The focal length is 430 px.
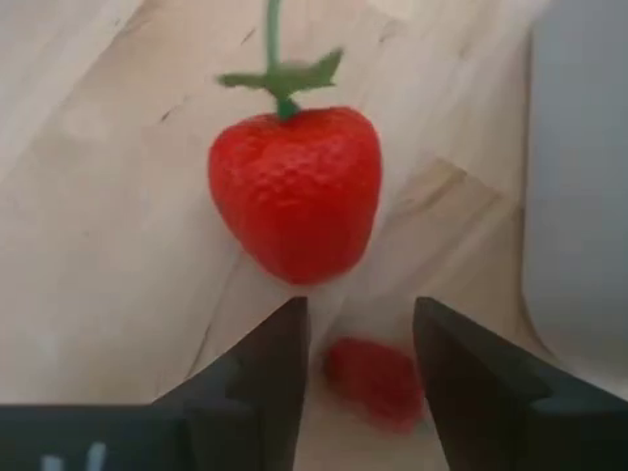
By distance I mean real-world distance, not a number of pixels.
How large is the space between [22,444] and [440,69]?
13.4cm

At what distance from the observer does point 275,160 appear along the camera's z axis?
3.31 inches

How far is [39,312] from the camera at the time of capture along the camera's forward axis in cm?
10.7

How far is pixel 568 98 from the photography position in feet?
0.359

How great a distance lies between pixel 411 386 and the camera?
106 mm

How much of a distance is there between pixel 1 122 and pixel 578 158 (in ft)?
0.492

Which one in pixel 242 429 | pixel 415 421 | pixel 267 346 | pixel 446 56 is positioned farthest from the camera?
pixel 446 56

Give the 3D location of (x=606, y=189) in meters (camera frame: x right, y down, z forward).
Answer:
(0.065, -0.010, 0.092)

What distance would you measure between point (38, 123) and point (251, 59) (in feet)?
0.200

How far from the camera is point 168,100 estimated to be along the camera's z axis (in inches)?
4.76

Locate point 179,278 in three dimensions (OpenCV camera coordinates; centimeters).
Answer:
(-3.5, 1.1, 11.1)

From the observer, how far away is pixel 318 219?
0.087 meters

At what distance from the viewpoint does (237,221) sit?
0.088m

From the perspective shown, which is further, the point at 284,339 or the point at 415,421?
the point at 415,421

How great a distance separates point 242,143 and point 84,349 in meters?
0.066

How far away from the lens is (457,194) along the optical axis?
4.85 inches

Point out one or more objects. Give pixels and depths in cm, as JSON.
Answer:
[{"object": "red toy strawberry", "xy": [295, 190], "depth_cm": 8.3}]

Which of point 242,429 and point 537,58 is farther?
point 537,58
